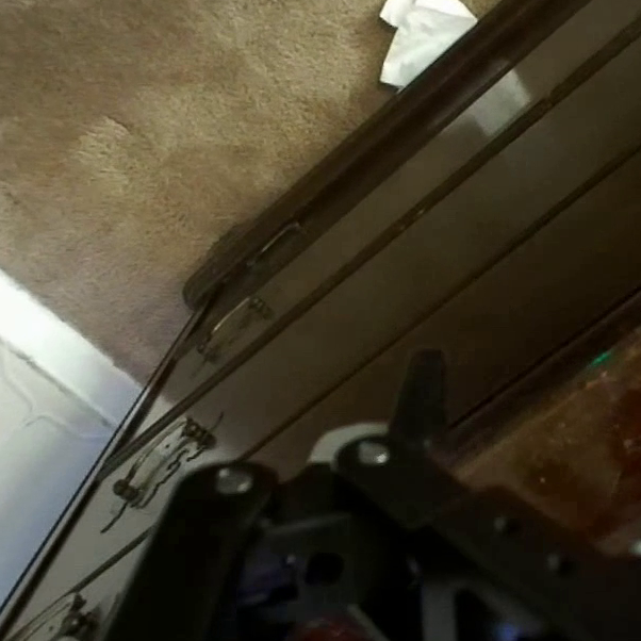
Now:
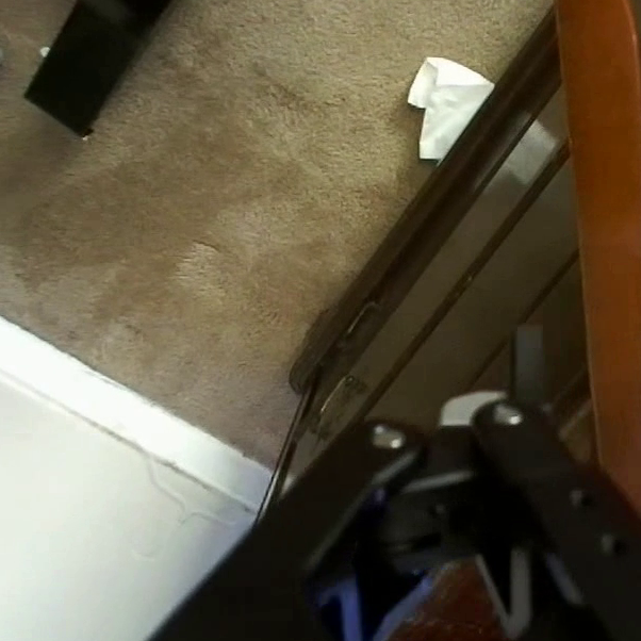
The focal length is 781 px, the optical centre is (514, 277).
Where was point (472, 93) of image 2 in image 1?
[451, 23]
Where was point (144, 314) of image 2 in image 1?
[29, 184]
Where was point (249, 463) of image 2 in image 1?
[119, 374]
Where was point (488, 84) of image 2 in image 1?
[471, 18]
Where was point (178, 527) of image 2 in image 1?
[20, 428]
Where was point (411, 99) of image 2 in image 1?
[384, 14]
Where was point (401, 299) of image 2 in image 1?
[330, 225]
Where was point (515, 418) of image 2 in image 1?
on the gripper
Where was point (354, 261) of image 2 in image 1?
[282, 177]
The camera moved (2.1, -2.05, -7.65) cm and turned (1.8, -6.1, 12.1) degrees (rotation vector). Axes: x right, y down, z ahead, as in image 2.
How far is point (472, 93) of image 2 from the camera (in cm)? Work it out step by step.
In image 1: (451, 23)
Lens distortion: small
Without the rotation = (451, 23) rotated by (-1.8, 6.1, -12.1) degrees = (485, 61)
Parallax in y = 61 - 93 = -32 px
Pixels from centre = 61 - 277 = -216 px
Depth = (focal length · move down - pixels from centre · move ahead) / parallax = (781 · (-2.05) - (-216) · (-7.65)) / (-32) = (-1601.05 - 1652.4) / (-32) = -3253.45 / (-32) = 101.7 cm
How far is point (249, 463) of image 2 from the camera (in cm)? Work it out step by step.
In image 1: (119, 374)
Lens distortion: small
Without the rotation = (119, 374) rotated by (-1.8, 6.1, -12.1) degrees = (246, 463)
Parallax in x = 246 - 249 = -3 px, too small to triangulate
Depth ≈ 123.6 cm
